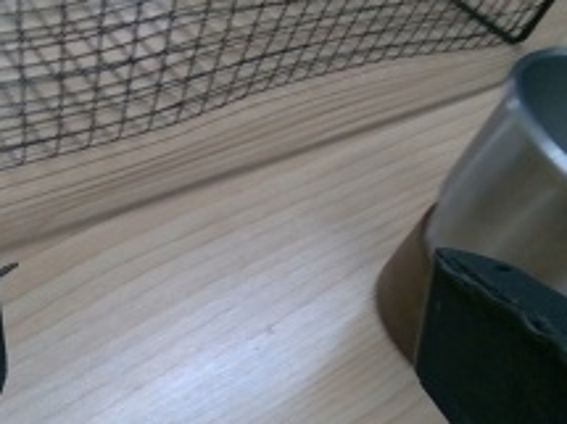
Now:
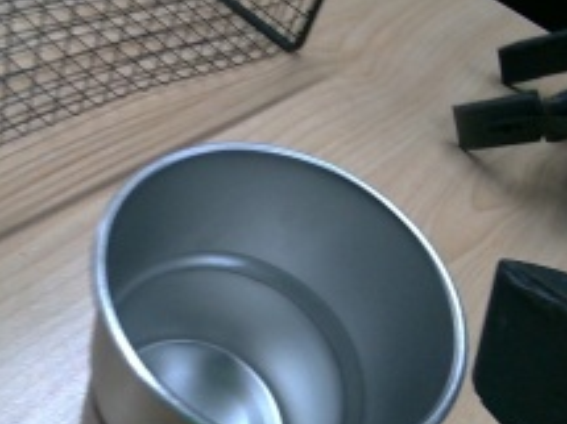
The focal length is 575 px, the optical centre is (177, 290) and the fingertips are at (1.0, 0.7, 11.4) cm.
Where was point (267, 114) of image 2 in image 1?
[499, 91]
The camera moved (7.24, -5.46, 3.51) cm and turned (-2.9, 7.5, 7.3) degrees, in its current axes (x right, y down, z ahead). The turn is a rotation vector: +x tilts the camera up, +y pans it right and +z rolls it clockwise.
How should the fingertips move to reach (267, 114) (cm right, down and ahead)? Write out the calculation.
Match in image 1: (499, 91)
Lens distortion: small
With the camera's turn undone = (499, 91) rotated by (2.9, -7.5, -7.3) degrees = (384, 37)
Disparity in x = 384 - 267 = 117 px
Pixels from centre = 384 - 177 = 207 px
Depth = (focal length * move right - pixels from centre * move ahead) / disparity = (575 * 7.24 - 207 * 3.51) / 117 = (4163 - 726.57) / 117 = 3436.43 / 117 = 29.4 cm
Right of the camera = (x - centre x) * depth / focal length = (267 - 177) * 29.4 / 575 = 4.6 cm
Down from the camera = (y - centre y) * depth / focal length = (114 - 290) * 29.4 / 575 = -9.0 cm
From the fingertips = (right, down, depth) - fingertips = (4.6, -9.0, 29.4) - (1.0, 0.7, 11.4) = (3.6, -9.7, 18.0) cm
Between the fingers? no
